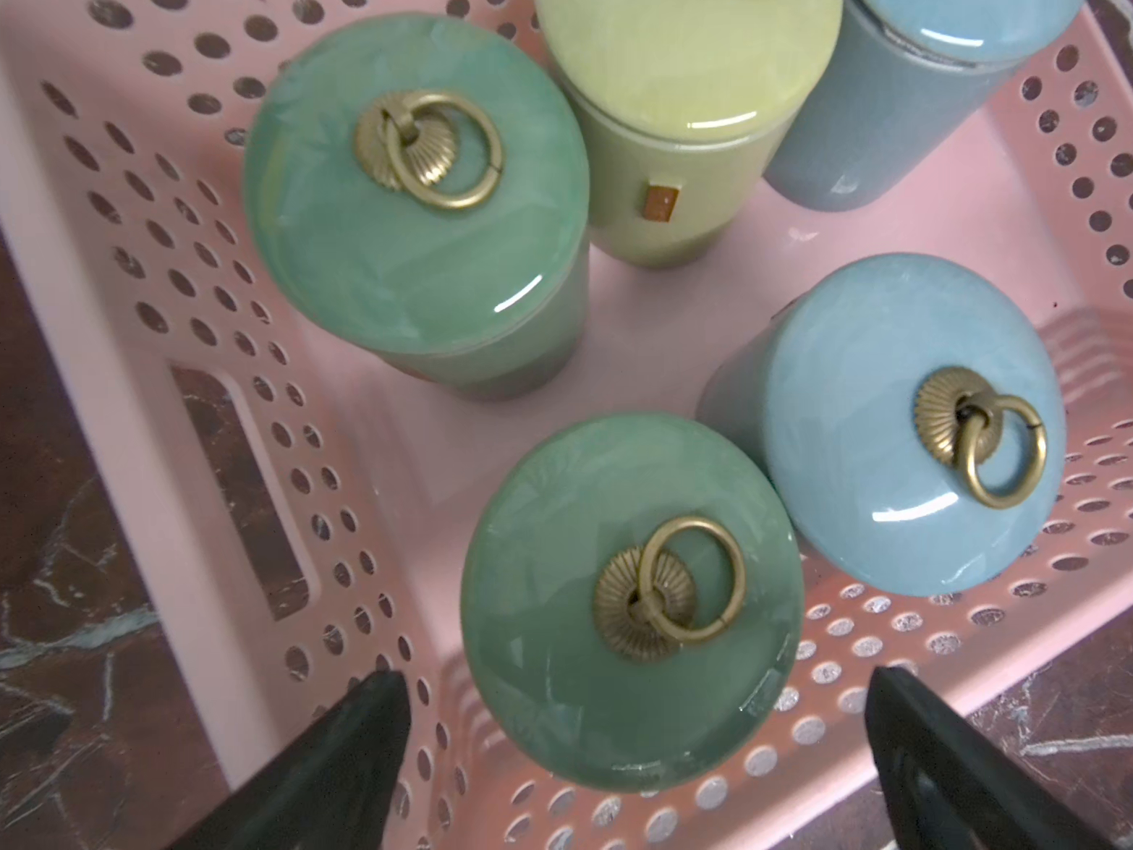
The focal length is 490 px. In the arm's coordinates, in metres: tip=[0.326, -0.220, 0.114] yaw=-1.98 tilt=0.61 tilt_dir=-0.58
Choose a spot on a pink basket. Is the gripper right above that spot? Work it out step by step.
Pink basket: pixel (104, 79)
Going straight down, the gripper lands at: (634, 678)
Gap right in the picture: about -0.145 m
Gap up in the picture: about 0.144 m
Picture right, in the arm's axes = (cos(yaw), sin(yaw)) = (cos(-1.98), sin(-1.98)) = (-0.398, -0.917)
Picture up, in the arm's axes = (-sin(yaw), cos(yaw)) = (0.917, -0.398)
Move = gap right * picture right + gap up * picture up = -0.145 * (-0.398, -0.917) + 0.144 * (0.917, -0.398) = (0.190, 0.076) m
Goal = tip + move = (0.326, -0.220) + (0.190, 0.076) = (0.516, -0.144) m
Distance to move = sqrt(0.190^2 + 0.076^2) = 0.205 m
Lined up (within 0.02 m)? 0.205 >= 0.02, so no
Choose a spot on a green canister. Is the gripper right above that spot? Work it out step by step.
Green canister: pixel (417, 173)
Going straight down, the gripper lands at: (634, 678)
Gap right in the picture: about -0.046 m
Gap up in the picture: about 0.099 m
Picture right, in the arm's axes = (cos(yaw), sin(yaw)) = (cos(-1.98), sin(-1.98)) = (-0.398, -0.917)
Picture up, in the arm's axes = (-sin(yaw), cos(yaw)) = (0.917, -0.398)
Move = gap right * picture right + gap up * picture up = -0.046 * (-0.398, -0.917) + 0.099 * (0.917, -0.398) = (0.109, 0.003) m
Goal = tip + move = (0.326, -0.220) + (0.109, 0.003) = (0.435, -0.217) m
Distance to move = sqrt(0.109^2 + 0.003^2) = 0.109 m
Lined up (within 0.02 m)? 0.109 >= 0.02, so no
